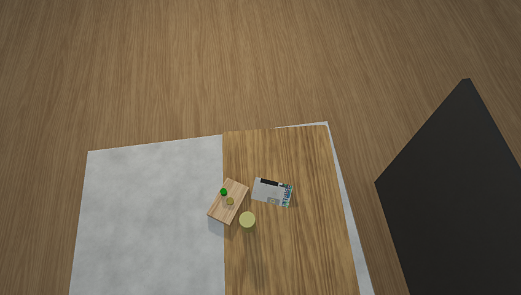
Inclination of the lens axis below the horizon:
63 deg
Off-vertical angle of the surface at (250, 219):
89 deg
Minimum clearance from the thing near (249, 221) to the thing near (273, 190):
0.045 m
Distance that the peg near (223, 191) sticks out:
0.015 m
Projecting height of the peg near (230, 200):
0.006 m
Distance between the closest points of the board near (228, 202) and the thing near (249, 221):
0.019 m
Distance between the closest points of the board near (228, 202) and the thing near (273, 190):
0.008 m
